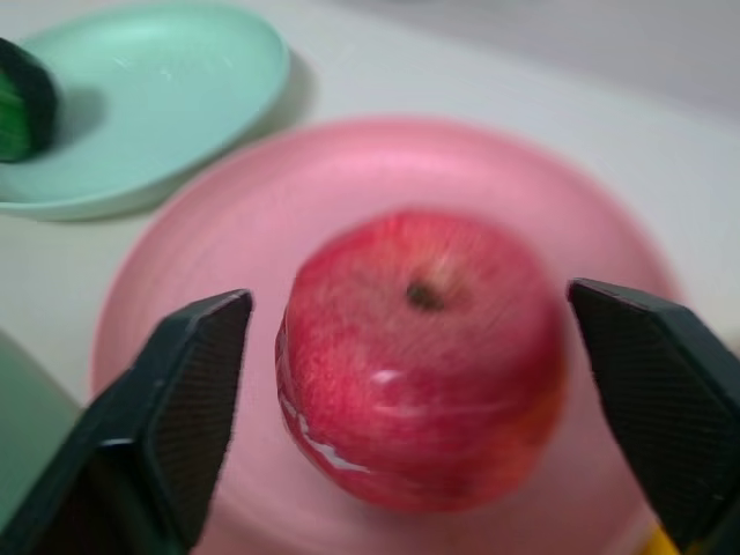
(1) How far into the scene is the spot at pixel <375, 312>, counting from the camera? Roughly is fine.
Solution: around 0.09 m
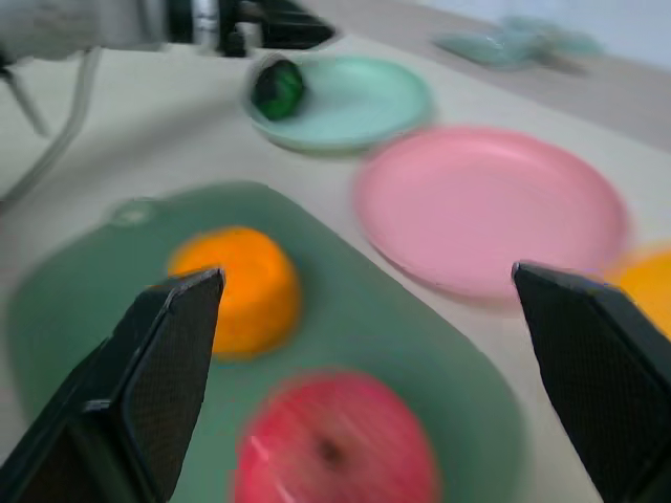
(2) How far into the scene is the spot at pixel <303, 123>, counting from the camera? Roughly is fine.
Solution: around 0.43 m
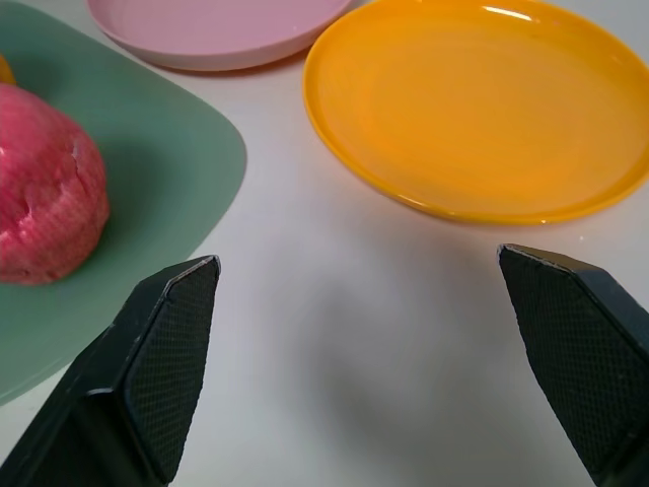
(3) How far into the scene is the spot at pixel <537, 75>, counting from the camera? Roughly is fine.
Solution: around 0.26 m
